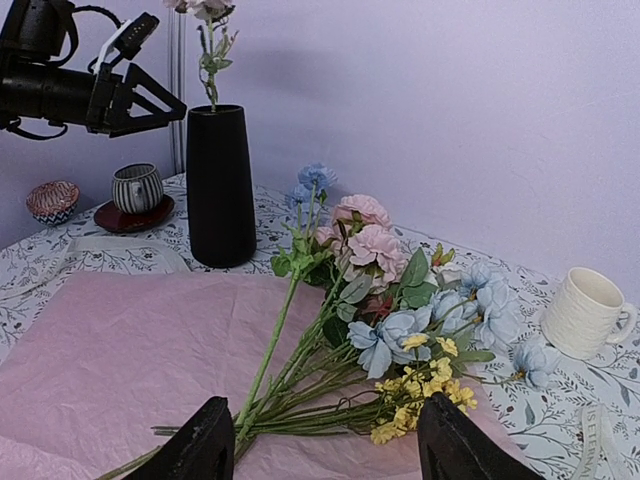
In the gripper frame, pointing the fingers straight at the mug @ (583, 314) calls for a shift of 308 mm to the right and 127 mm down.
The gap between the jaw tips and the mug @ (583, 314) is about 379 mm.
